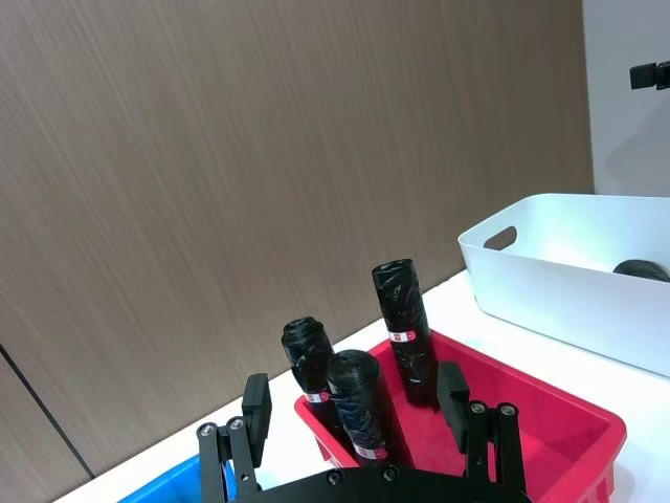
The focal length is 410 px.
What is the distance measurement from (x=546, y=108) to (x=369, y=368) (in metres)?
0.670

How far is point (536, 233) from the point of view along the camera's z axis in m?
0.654

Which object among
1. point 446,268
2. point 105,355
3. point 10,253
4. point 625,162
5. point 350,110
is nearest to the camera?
point 10,253

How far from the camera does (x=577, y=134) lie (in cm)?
79.9

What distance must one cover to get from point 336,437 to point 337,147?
0.376m

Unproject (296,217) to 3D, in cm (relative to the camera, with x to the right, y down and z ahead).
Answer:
(-5.6, -3.9, 57.6)

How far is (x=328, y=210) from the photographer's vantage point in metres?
0.595

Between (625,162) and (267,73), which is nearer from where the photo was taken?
(267,73)

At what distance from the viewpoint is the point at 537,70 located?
0.723 metres

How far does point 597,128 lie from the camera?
79.9 centimetres

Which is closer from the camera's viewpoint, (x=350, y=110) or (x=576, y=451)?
(x=576, y=451)

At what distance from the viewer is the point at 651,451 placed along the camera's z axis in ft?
1.143

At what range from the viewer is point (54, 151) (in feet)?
1.460

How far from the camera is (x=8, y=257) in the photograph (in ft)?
1.444

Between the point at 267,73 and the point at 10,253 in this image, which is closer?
the point at 10,253

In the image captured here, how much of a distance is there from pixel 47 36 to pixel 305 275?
0.403 meters

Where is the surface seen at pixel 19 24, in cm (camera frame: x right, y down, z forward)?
(-32.2, -22.4, 41.5)

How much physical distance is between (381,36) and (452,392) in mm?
550

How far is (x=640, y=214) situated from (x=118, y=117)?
655 millimetres

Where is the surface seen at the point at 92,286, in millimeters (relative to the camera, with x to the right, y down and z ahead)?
(-286, 48, 479)

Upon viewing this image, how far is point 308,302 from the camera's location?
1.987 ft

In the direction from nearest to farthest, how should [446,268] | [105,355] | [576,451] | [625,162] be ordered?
[576,451] → [105,355] → [446,268] → [625,162]

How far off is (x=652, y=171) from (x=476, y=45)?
0.405 meters
